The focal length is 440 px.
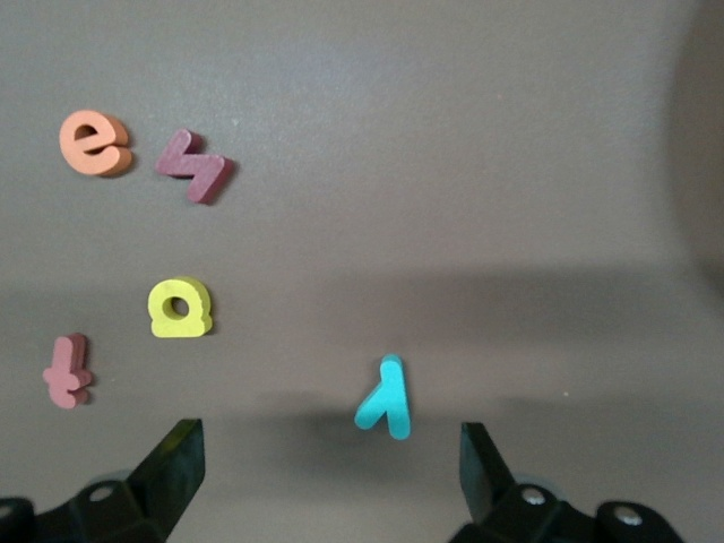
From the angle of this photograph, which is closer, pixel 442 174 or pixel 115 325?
pixel 442 174

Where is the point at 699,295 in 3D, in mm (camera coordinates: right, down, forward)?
(131, 9, 169)

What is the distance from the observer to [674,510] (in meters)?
0.183

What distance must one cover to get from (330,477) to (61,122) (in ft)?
0.636

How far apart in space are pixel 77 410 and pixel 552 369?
0.216 meters

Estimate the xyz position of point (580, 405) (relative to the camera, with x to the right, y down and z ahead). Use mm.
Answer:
(90, 55, 181)

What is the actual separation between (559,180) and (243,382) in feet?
0.513

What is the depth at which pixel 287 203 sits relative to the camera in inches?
7.09

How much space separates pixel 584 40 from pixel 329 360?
15.9cm

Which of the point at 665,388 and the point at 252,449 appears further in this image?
the point at 252,449

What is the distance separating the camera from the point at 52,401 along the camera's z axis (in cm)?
20.5

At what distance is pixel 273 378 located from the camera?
19.2 cm

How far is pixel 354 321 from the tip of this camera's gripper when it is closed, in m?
0.045

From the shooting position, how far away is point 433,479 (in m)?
0.192

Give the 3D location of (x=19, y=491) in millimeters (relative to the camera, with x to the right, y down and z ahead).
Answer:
(-170, 108, 215)

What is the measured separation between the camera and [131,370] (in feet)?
0.652

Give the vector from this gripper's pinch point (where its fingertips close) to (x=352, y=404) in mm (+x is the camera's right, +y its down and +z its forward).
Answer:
(5, -3, 27)

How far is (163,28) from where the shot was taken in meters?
0.174

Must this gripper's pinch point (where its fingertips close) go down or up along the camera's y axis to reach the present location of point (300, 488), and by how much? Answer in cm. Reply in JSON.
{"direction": "down", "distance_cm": 3.9}

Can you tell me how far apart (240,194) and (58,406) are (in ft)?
0.447

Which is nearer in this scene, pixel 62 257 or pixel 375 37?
pixel 375 37

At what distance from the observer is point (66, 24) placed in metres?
0.178

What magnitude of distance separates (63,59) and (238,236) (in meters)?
0.103

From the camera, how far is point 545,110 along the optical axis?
0.165 meters

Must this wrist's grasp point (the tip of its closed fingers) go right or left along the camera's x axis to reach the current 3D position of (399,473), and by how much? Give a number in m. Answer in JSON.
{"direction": "right", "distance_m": 0.026}
